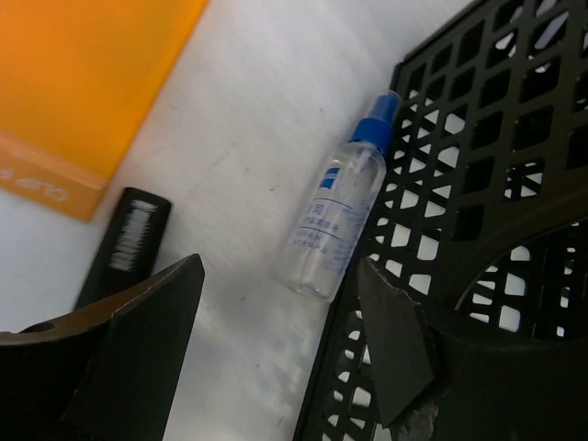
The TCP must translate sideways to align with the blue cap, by 5.1 cm right.
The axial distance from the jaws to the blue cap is 9.2 cm.
